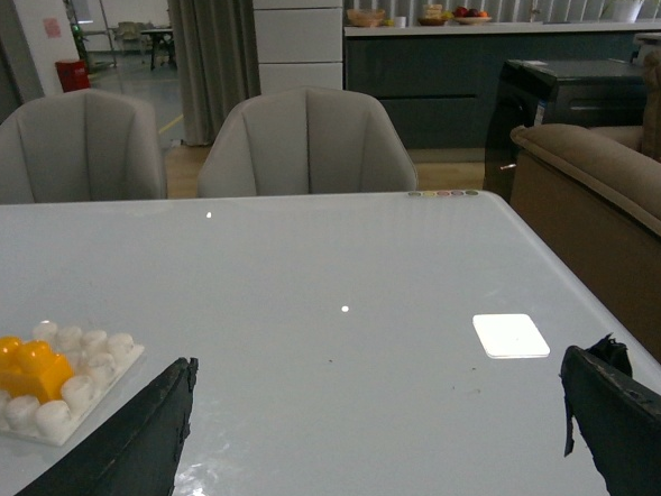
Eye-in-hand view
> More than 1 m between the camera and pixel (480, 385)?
No.
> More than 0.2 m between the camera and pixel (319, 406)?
Yes.
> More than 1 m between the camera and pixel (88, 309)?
No.
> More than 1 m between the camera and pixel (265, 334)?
No.
